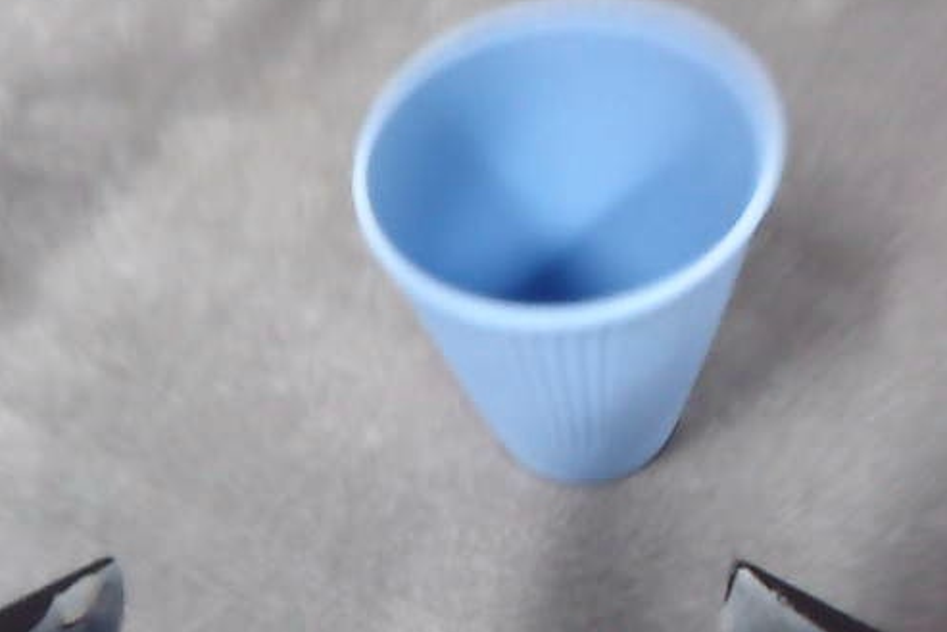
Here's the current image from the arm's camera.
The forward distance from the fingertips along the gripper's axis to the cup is 11.3 cm.
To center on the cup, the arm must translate right.
